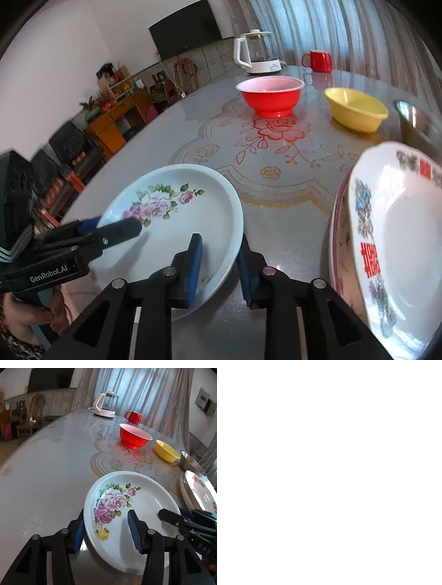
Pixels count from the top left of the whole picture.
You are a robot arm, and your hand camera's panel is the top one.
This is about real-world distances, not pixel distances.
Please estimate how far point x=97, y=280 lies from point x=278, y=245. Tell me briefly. I get 17.9 cm.
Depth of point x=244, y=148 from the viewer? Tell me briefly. That's 20.7 cm.
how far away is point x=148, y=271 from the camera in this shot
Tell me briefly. Depth: 12.7 cm.
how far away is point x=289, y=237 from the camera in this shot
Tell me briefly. The camera is 12.0 cm from point x=289, y=237.
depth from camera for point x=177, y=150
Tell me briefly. It's about 25.1 cm away.
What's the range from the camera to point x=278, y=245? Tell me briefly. 11.9 cm.
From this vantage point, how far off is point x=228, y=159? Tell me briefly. Roughly 20.1 cm.
